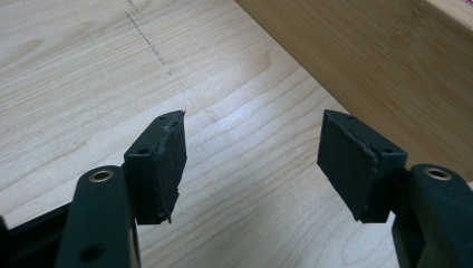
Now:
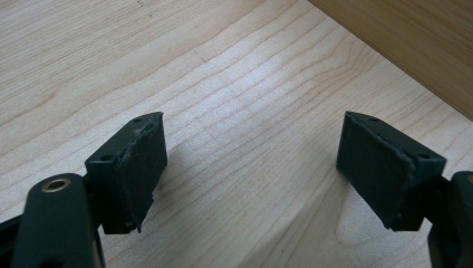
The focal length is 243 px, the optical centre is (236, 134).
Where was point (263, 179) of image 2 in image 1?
[255, 230]
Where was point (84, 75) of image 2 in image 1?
[111, 125]
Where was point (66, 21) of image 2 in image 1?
[98, 73]
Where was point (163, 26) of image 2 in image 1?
[180, 84]
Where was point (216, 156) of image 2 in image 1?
[219, 208]
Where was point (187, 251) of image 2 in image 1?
out of view
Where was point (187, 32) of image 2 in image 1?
[201, 92]
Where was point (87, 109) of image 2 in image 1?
[113, 158]
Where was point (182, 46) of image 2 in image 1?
[196, 105]
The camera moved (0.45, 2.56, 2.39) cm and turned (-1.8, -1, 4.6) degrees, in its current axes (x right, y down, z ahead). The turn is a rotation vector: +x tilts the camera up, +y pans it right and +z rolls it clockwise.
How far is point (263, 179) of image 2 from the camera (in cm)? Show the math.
Same point in image 1: (255, 230)
Lens distortion: small
Corrected for the turn = (255, 230) rotated by (1.8, 1, -4.6) degrees = (266, 219)
Disparity in y = 219 − 179 = 40 px
Pixels from centre = 219 − 134 = 85 px
Depth = (focal length × move down − pixels from centre × move ahead) ÷ disparity = (243 × 2.56 − 85 × 2.39) ÷ 40 = (622.08 − 203.15) ÷ 40 = 418.93 ÷ 40 = 10.5 cm
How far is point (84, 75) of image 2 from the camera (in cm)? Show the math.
Same point in image 1: (111, 125)
Lens distortion: small
Corrected for the turn = (111, 125) rotated by (1.8, 1, -4.6) degrees = (116, 127)
Disparity in y = 127 − 75 = 52 px
Pixels from centre = 127 − 134 = -7 px
Depth = (focal length × move down − pixels from centre × move ahead) ÷ disparity = (243 × 2.56 − (-7) × 2.39) ÷ 52 = (622.08 − (-16.73)) ÷ 52 = 638.81 ÷ 52 = 12.3 cm
